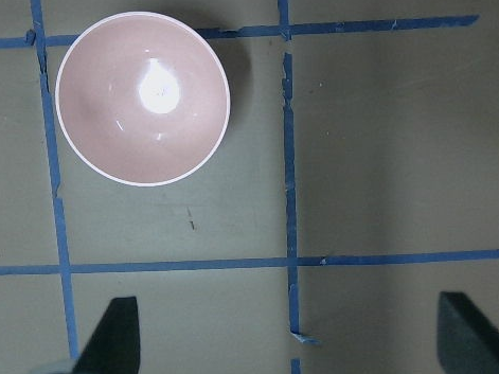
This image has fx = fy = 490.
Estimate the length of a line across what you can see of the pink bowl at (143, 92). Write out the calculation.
Real span ≈ 14.9 cm
Edges: (142, 12), (142, 185)
Span in pixels = 185 - 12 = 173 px
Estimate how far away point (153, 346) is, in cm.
53.3
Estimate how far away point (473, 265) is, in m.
0.509
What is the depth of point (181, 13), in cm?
47.2
